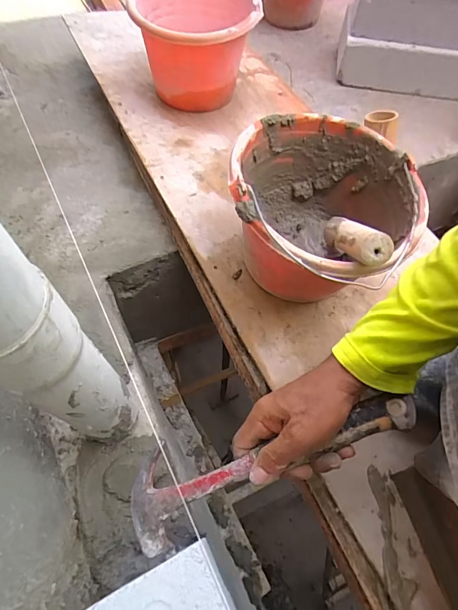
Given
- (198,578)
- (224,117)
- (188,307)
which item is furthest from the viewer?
(188,307)

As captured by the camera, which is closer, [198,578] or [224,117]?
[198,578]

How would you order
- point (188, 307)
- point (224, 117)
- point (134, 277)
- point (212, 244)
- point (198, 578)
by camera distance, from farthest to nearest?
point (188, 307) → point (224, 117) → point (134, 277) → point (212, 244) → point (198, 578)

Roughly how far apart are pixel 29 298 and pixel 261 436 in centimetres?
22.5

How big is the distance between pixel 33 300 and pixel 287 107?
0.757 metres

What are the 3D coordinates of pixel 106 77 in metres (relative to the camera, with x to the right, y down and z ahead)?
(-0.263, -0.489, 0.811)

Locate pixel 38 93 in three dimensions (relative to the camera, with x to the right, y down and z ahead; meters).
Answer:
(-0.488, -0.542, 0.967)

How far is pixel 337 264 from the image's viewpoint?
382 millimetres

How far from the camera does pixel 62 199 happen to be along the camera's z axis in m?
0.744

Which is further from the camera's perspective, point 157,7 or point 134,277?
point 157,7

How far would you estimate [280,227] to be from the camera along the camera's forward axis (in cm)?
59.3

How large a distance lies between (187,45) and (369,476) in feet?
2.246

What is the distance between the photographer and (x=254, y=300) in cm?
53.5

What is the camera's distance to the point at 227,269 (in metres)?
0.560

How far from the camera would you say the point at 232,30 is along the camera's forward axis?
2.019ft

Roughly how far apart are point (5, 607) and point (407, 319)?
357 millimetres

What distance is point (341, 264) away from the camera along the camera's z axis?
0.382 m

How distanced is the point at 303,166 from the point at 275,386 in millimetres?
320

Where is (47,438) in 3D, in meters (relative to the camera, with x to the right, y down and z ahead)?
(-0.236, 0.174, 0.492)

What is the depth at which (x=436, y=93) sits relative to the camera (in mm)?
916

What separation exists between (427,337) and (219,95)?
2.141ft

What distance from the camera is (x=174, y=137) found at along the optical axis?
714 mm

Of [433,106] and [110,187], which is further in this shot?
[433,106]
